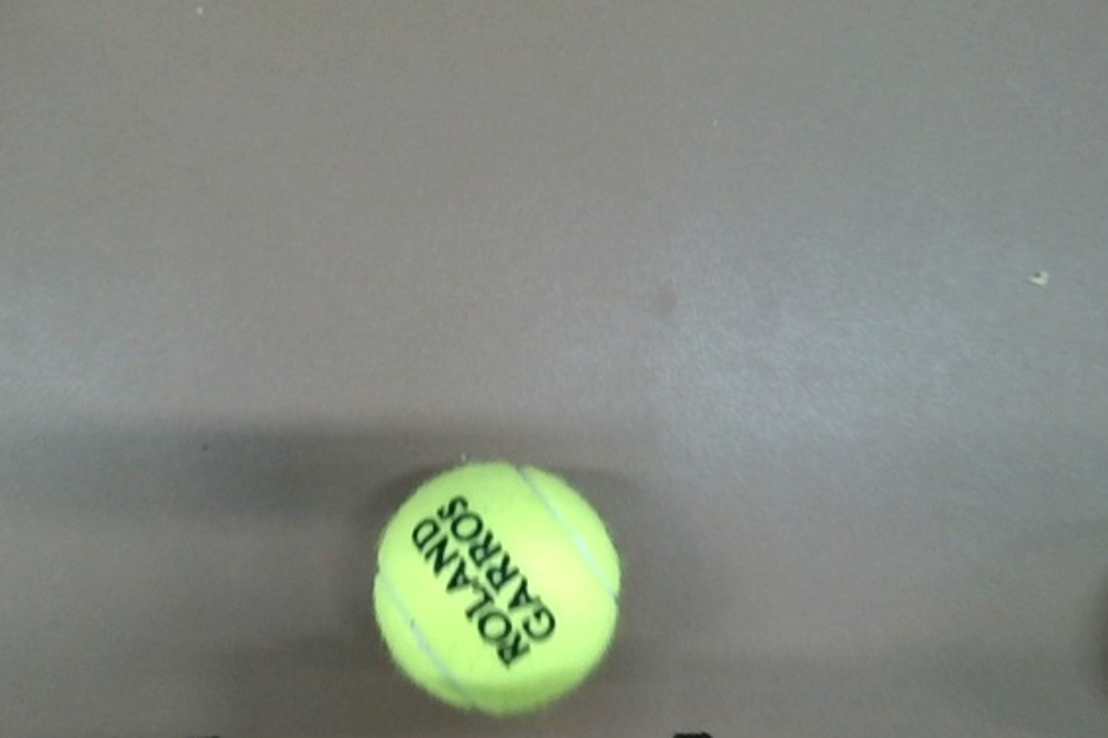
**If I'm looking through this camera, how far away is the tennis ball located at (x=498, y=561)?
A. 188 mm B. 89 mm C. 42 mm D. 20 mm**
A

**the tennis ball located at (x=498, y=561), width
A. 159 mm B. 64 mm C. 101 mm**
B

